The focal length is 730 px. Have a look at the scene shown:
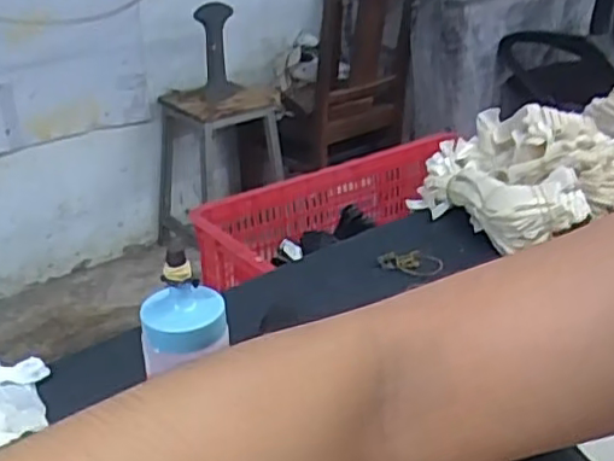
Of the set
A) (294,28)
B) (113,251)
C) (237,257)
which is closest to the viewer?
(237,257)

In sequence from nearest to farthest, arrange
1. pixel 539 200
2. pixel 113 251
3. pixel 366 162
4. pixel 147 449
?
pixel 147 449
pixel 539 200
pixel 366 162
pixel 113 251

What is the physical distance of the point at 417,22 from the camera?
7.102 feet

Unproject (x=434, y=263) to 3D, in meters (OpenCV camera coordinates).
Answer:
(0.132, 0.035, 0.771)

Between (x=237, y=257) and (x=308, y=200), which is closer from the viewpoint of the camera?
(x=237, y=257)

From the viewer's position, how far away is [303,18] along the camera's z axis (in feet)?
9.05

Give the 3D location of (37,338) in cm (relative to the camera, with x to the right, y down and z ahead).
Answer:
(-70.8, 28.4, 188.9)

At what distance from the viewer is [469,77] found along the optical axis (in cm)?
222.8

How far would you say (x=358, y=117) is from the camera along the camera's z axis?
2.25 meters

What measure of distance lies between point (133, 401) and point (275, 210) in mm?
1008

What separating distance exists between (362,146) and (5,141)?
41.61 inches

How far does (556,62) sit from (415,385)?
2.34 m

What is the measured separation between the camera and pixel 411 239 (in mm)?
820

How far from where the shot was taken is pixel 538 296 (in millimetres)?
264

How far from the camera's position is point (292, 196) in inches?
49.71

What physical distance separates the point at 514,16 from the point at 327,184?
4.044 ft

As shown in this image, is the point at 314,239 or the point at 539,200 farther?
the point at 314,239

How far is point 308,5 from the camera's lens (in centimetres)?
272.5

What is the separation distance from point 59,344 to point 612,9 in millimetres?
1722

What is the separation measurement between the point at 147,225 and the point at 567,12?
1.48m

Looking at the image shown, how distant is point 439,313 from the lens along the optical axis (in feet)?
0.92

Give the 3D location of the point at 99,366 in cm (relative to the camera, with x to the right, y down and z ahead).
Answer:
(-17.7, 11.6, 61.6)

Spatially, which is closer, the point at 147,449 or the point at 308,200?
the point at 147,449
